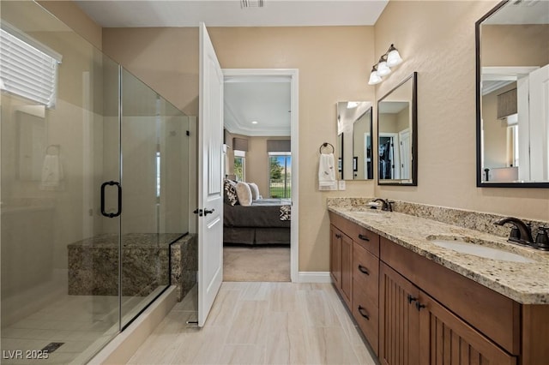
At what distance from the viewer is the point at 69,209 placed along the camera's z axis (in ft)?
7.04

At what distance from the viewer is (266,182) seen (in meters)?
7.85

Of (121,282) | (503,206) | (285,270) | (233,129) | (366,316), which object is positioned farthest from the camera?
(233,129)

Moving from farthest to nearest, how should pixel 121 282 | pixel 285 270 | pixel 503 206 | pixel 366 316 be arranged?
pixel 285 270 → pixel 121 282 → pixel 366 316 → pixel 503 206

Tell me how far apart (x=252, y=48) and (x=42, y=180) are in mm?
2298

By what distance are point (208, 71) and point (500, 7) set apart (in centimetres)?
183

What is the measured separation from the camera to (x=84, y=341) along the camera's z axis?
4.95ft

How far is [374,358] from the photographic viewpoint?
4.99 feet

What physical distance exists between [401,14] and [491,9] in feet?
3.42

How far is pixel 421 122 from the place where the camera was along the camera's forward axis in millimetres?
1865

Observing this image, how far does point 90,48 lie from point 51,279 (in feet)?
6.67

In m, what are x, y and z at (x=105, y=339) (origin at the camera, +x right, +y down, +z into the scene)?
(-1.05, 0.98, 1.50)

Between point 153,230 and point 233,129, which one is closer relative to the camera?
point 153,230

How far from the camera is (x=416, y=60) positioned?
1.91 metres

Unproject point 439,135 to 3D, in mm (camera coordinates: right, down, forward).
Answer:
(1131, -320, 1650)

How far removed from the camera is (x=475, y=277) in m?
0.69

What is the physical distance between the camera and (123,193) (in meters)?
2.21

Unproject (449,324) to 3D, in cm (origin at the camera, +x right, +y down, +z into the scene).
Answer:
(60, 49, 83)

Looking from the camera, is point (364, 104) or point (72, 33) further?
point (364, 104)

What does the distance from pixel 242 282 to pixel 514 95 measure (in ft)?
8.63

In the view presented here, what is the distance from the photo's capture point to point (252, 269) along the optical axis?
305 cm

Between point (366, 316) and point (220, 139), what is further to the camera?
point (220, 139)

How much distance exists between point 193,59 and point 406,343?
3044 millimetres
